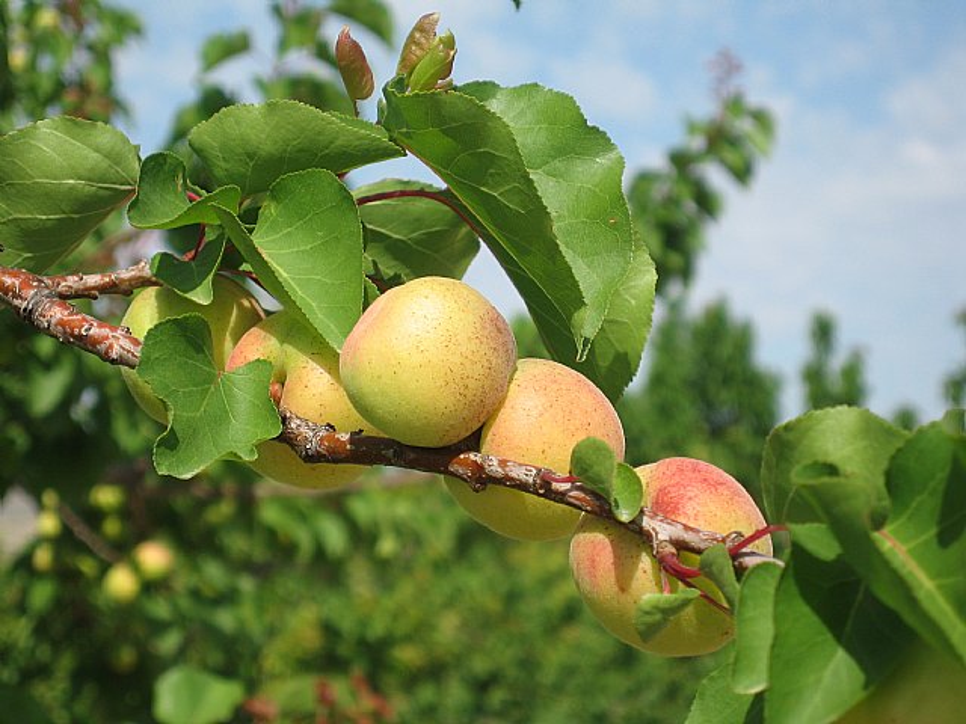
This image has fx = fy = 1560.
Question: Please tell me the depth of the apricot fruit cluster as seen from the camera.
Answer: 35.9cm

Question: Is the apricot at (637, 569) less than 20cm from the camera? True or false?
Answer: false

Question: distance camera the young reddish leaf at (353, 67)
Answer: 38.9cm

